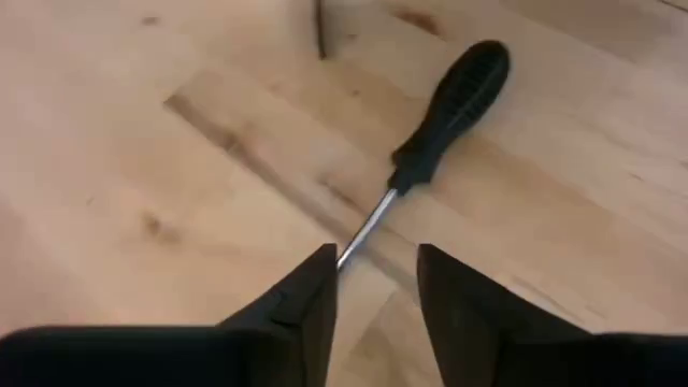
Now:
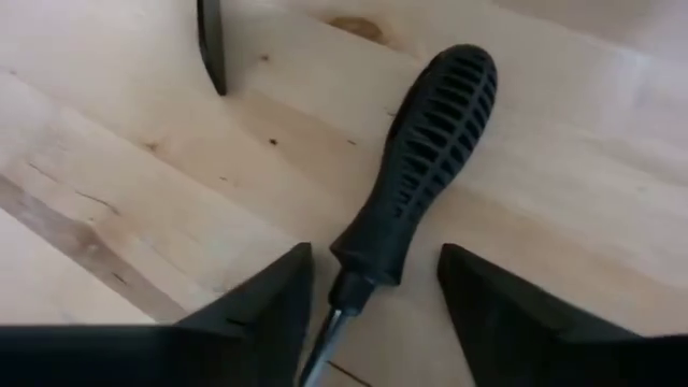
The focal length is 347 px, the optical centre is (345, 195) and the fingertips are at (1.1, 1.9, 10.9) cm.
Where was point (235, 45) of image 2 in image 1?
[332, 26]
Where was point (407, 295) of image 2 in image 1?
[435, 197]
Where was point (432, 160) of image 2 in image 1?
[460, 107]
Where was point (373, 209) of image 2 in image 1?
[420, 132]
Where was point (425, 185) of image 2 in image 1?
[453, 123]
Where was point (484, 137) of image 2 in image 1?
[499, 102]
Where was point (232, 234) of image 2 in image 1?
[327, 148]
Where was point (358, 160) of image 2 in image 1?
[411, 111]
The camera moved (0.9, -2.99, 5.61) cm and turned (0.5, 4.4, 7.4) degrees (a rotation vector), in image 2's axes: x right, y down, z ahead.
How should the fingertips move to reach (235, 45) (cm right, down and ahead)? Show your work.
Same point in image 1: (332, 26)
Lens distortion: small
Without the rotation = (332, 26) rotated by (-0.5, -4.4, -7.4) degrees = (284, 33)
Shift in x = 284 - 235 = 49 px
Pixels from centre = 284 - 345 = -61 px
Depth = (focal length × move right - pixels from centre × move ahead) / shift = (347 × 0.9 - (-61) × 5.61) / 49 = (312.3 - (-342.21)) / 49 = 654.51 / 49 = 13.4 cm
Right of the camera = (x - centre x) × depth / focal length = (235 - 345) × 13.4 / 347 = -4.2 cm
Down from the camera = (y - centre y) × depth / focal length = (45 - 195) × 13.4 / 347 = -5.8 cm
From the fingertips = (right, down, depth) - fingertips = (-4.2, -5.8, 13.4) - (1.1, 1.9, 10.9) = (-5.3, -7.7, 2.5) cm
Is that point where the fingertips would close? no
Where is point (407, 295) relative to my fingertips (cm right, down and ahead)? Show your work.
Same point in image 1: (435, 197)
Lens distortion: small
Without the rotation = (435, 197) rotated by (-0.5, -4.4, -7.4) degrees = (407, 190)
Shift in y = 190 - 295 = -105 px
Pixels from centre = 190 - 195 = -5 px
Depth = (focal length × move down - pixels from centre × move ahead) / shift = (347 × (-2.99) - (-5) × 5.61) / (-105) = (-1037.53 - (-28.05)) / (-105) = -1009.48 / (-105) = 9.6 cm
Right of the camera = (x - centre x) × depth / focal length = (407 - 345) × 9.6 / 347 = 1.7 cm
Down from the camera = (y - centre y) × depth / focal length = (295 - 195) × 9.6 / 347 = 2.8 cm
From the fingertips = (right, down, depth) - fingertips = (1.7, 2.8, 9.6) - (1.1, 1.9, 10.9) = (0.6, 0.9, -1.3) cm
Is that point where the fingertips would close? yes
